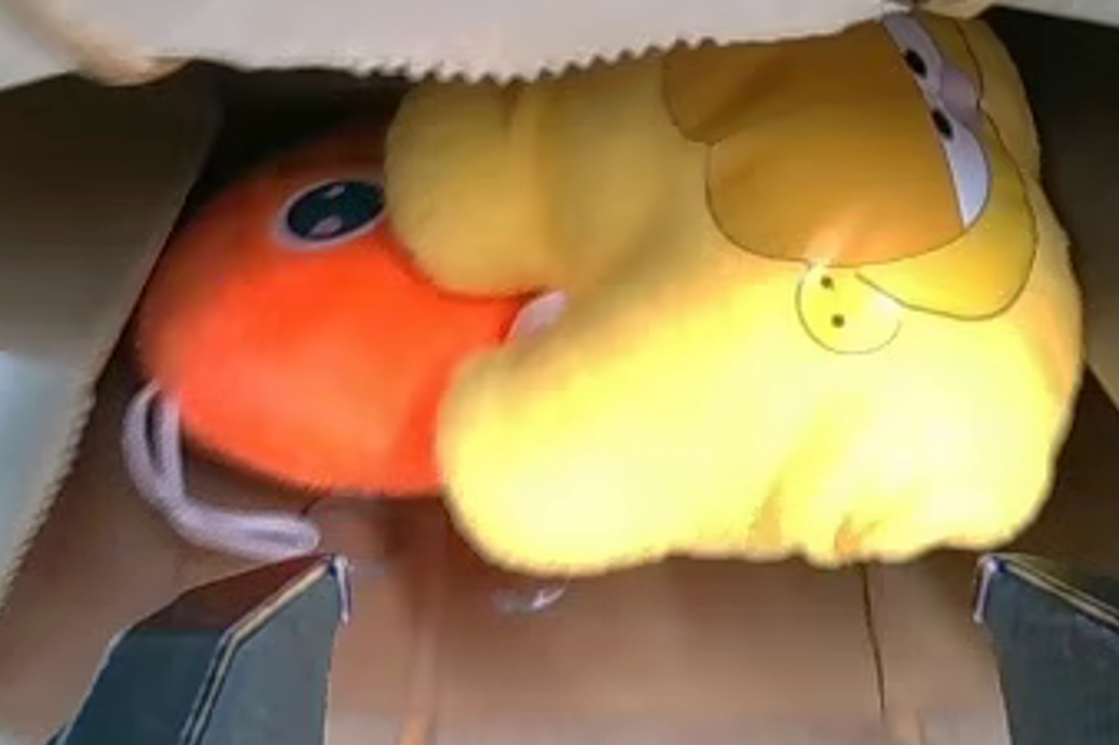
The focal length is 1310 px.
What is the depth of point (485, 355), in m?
0.183
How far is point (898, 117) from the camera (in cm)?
16.5
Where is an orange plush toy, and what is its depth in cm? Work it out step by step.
Pixel: (299, 342)
Opposite edges: (189, 222), (410, 494)
Apparent size = √((410 − 189)² + (494 − 222)²) = 350 px
True size ≈ 5.4 cm
Depth = focal length × true size ÷ apparent size = 1310 × 5.4 ÷ 350 = 20.2 cm
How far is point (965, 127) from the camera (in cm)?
16.8
